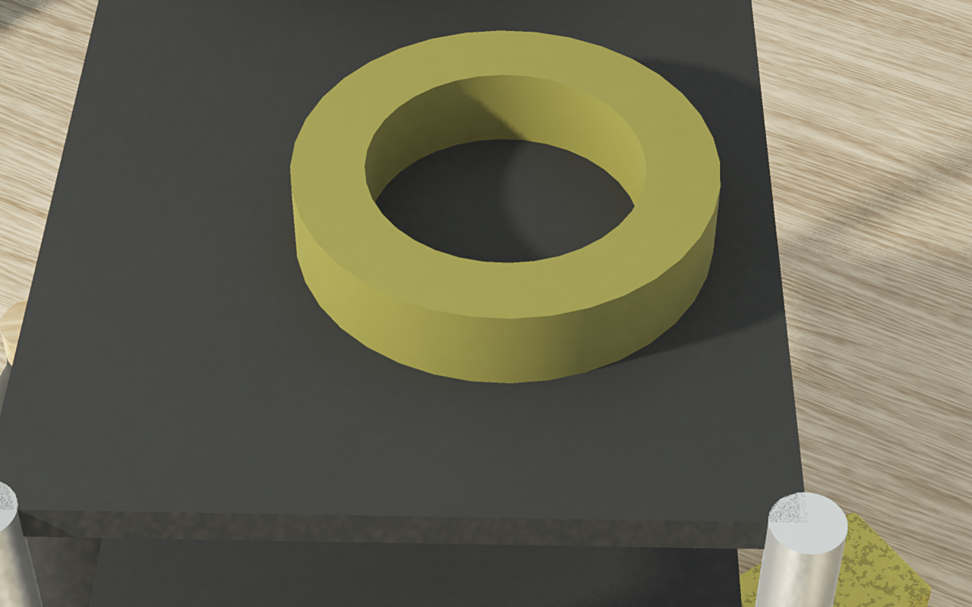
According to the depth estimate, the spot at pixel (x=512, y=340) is 55 cm from the camera.
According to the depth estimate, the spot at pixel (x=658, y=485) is 54 cm from the camera.
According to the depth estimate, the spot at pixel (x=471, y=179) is 62 cm from the camera.
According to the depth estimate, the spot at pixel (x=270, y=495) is 53 cm from the camera.
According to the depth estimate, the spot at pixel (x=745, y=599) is 113 cm from the camera.
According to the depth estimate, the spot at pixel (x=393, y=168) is 61 cm from the camera.
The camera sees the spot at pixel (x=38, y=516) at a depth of 53 cm.
